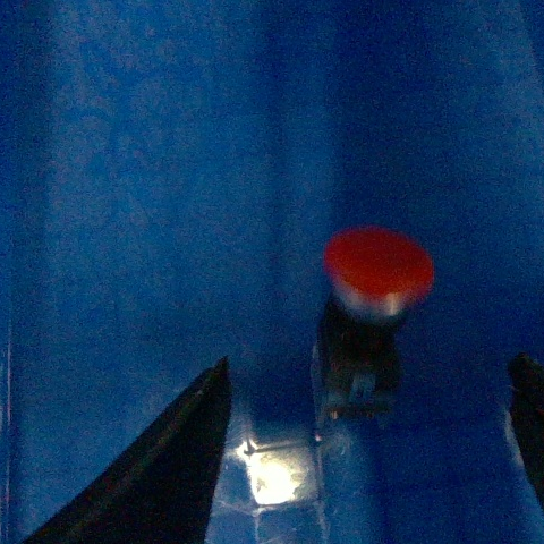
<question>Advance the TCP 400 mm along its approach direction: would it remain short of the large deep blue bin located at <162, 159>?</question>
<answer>no</answer>
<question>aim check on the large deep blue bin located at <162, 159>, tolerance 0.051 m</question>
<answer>no</answer>
